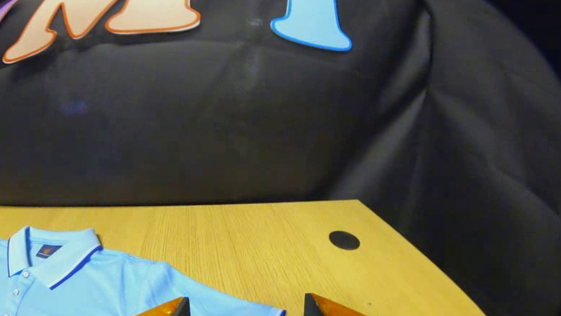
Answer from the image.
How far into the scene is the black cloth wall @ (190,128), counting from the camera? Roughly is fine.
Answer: 34 centimeters
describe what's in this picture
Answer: A light-blue polo shirt lies on a wooden table in front of a black cloth backdrop with parts of colourful letters on it, with gripper tips at the bottom edge.
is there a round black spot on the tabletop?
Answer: Yes, there's one towards the right side of the table.
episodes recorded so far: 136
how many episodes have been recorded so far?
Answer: 136 episodes have been recorded so far.
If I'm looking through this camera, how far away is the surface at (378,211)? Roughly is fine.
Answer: 61 centimeters
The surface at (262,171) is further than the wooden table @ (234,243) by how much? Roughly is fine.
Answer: 14 centimeters
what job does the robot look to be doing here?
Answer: It looks like a garment-handling task, possibly folding or spreading out a shirt.
